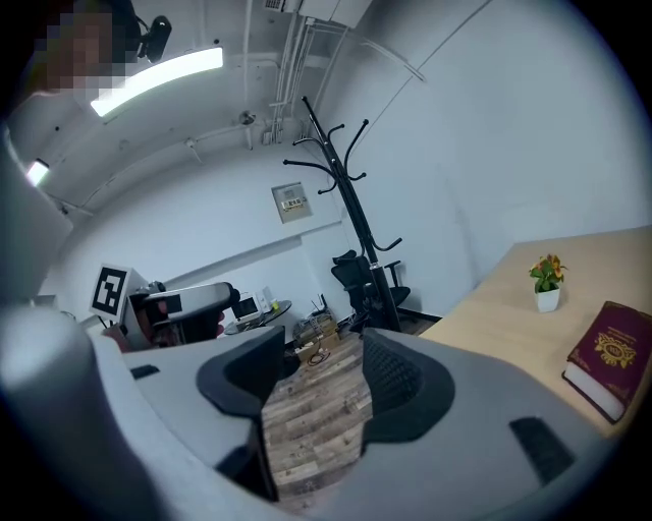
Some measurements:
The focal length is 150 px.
When the surface at x=405, y=290 and the surface at x=430, y=173 are compared by camera distance, the farther is the surface at x=405, y=290.
Of the surface at x=377, y=294 and the surface at x=328, y=284, the more remote from the camera is the surface at x=328, y=284.
Along the camera's viewing axis, the surface at x=293, y=322 is 2.0 m out.
Between the surface at x=328, y=284 and the surface at x=405, y=290, the distance is 1.0 m.
Between the surface at x=304, y=339 and the surface at x=272, y=203, the one that comes first in depth is the surface at x=304, y=339.
The vector from the surface at x=293, y=322 to the surface at x=304, y=339 has a length of 0.3 m.
Measured in 3D, the distance from the surface at x=377, y=294 to the surface at x=272, y=203 is 1.9 m.
